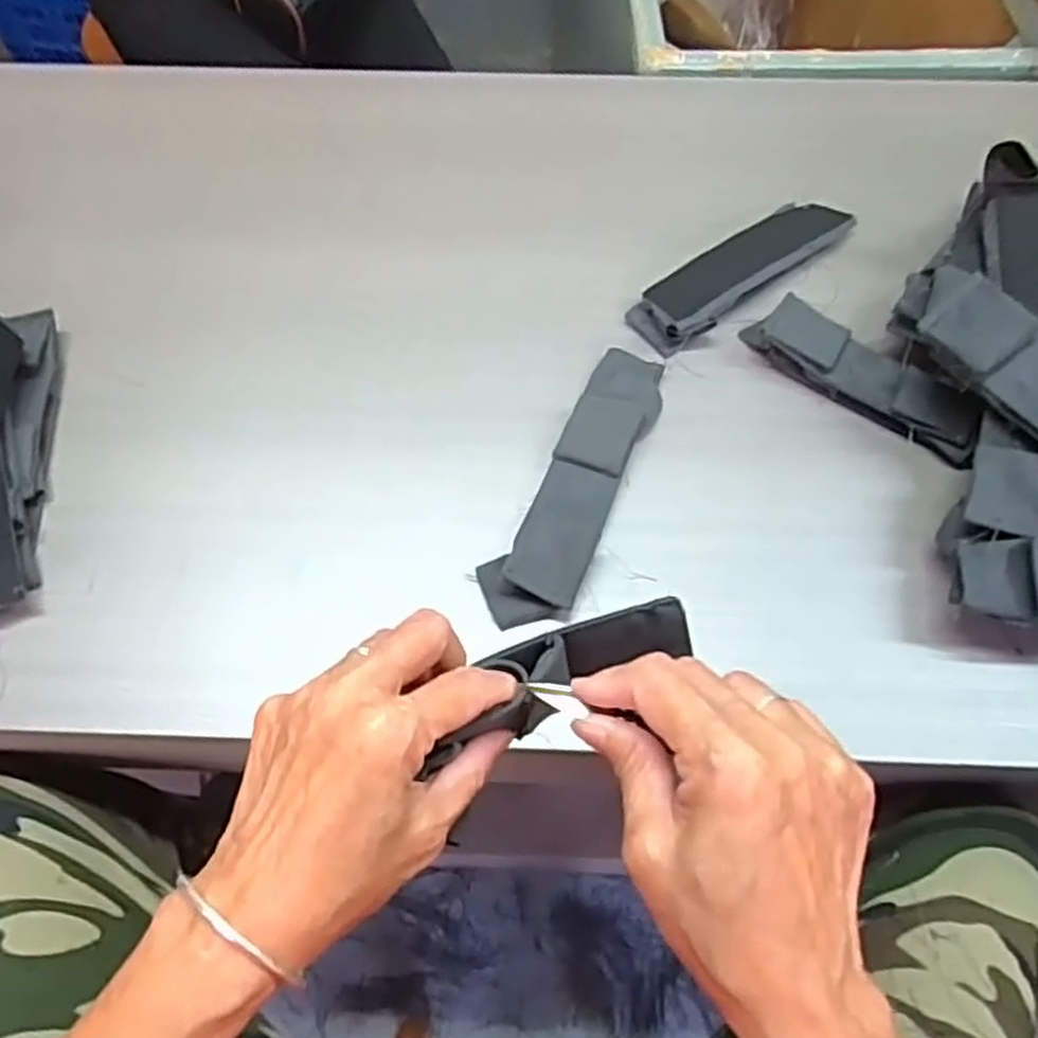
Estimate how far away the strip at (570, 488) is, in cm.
52.9
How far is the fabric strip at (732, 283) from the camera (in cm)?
60.6
